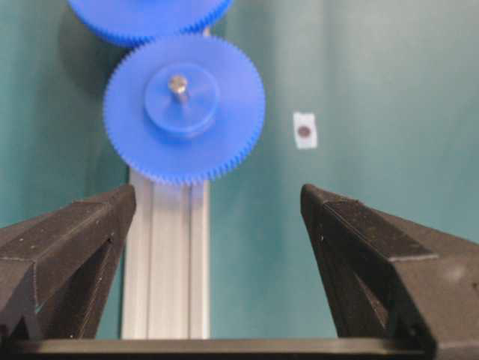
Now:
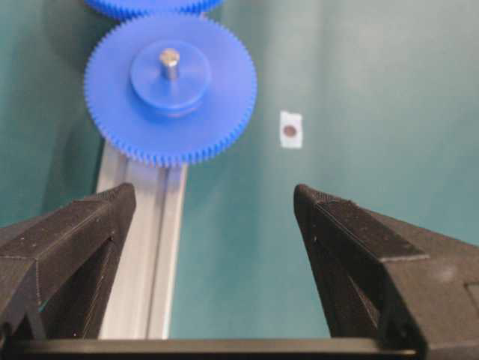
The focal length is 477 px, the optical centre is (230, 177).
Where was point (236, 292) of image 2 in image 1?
[268, 295]
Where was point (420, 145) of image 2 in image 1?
[436, 130]
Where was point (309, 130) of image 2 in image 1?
[323, 130]
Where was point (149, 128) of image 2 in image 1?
[167, 152]
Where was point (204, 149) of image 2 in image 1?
[221, 166]
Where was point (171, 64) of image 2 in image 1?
[179, 90]
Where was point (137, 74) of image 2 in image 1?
[150, 102]
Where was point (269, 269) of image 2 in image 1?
[296, 270]
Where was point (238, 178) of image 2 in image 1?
[258, 185]
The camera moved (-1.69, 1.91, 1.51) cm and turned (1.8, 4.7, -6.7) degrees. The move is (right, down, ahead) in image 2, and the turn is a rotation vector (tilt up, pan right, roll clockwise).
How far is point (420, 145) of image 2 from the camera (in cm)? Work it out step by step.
Same point in image 1: (436, 130)
Lens distortion: small
Corrected for the turn = (436, 130) rotated by (-1.8, -4.7, 6.7) degrees = (394, 168)
Parallax in x = 394 - 420 = -26 px
Pixels from centre = 394 - 230 = 164 px
Depth = (focal length · move right - pixels from centre · move ahead) / parallax = (477 · (-1.69) - 164 · 1.51) / (-26) = (-806.13 - 247.64) / (-26) = -1053.77 / (-26) = 40.5 cm
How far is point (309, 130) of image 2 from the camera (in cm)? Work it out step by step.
Same point in image 1: (323, 130)
Lens distortion: small
Corrected for the turn = (323, 130) rotated by (-1.8, -4.7, 6.7) degrees = (287, 154)
Parallax in y = 154 - 130 = 24 px
Pixels from centre = 154 - 177 = -23 px
Depth = (focal length · move down - pixels from centre · move ahead) / parallax = (477 · 1.91 - (-23) · 1.51) / 24 = (911.07 - (-34.73)) / 24 = 945.8 / 24 = 39.4 cm
